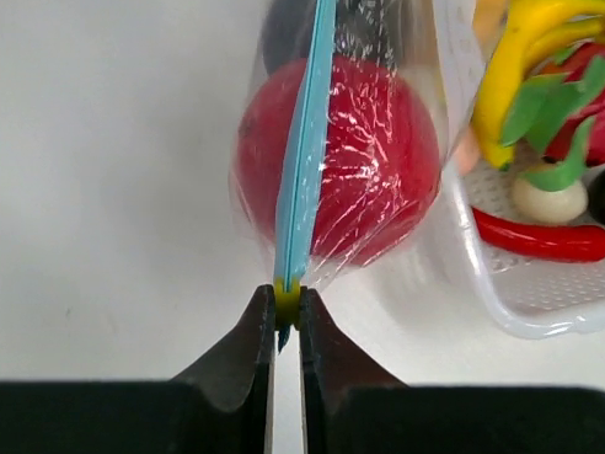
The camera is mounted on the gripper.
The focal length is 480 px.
Compared to the spot at pixel 244,327, how much farther from the lens is the spot at pixel 158,374, in centimeters? Tell me briefly. Looks like 23 cm.
Between the spot at pixel 10,140 and the red fruit at 364,161, which is at greater depth? Answer in a sentence. The spot at pixel 10,140 sits farther back.
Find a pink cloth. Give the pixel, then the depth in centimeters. This photo doesn't show any pink cloth.
